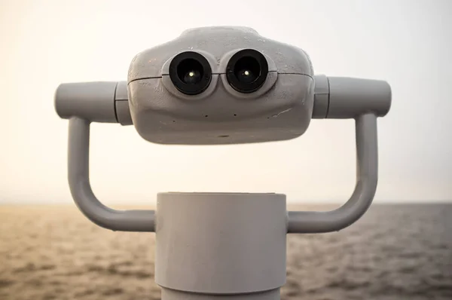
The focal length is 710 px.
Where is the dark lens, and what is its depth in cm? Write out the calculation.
Location: (247, 71)
Edges: (236, 90), (258, 51)
Size in pixels = √((258 - 236)² + (90 - 51)²) = 45 px
Physical size ≈ 5.0 cm
Distance = focal length · physical size / size in pixels = 710 · 5.0 / 45 = 78.9 cm
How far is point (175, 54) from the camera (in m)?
0.829
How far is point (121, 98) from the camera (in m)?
0.935
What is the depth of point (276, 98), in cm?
82.7
